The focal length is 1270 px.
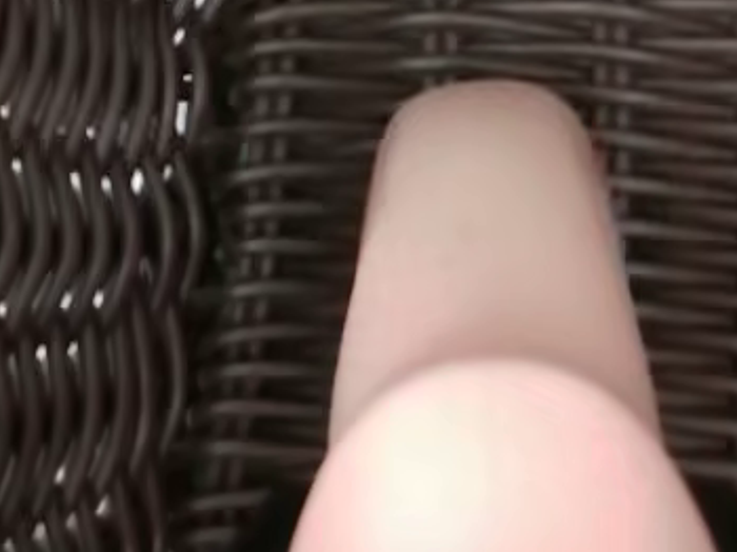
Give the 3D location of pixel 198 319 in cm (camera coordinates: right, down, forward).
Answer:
(-2.4, 0.6, 18.5)

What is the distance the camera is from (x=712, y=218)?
176mm

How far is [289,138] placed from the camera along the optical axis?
0.597 ft

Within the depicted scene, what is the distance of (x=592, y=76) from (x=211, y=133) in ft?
0.178

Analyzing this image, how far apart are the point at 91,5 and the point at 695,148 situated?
0.083 m

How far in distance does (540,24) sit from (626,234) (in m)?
0.032

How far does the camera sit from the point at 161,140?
6.86 inches

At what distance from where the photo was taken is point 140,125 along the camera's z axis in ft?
0.559

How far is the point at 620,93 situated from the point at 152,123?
64 mm

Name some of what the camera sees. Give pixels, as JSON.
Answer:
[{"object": "pink bottle", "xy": [489, 399]}]

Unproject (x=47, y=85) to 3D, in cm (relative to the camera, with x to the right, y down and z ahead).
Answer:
(-3.7, -2.2, 15.2)

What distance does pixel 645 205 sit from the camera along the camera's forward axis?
17.7 cm

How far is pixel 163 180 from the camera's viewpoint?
176 millimetres

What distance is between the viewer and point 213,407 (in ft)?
0.606

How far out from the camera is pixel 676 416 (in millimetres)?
176
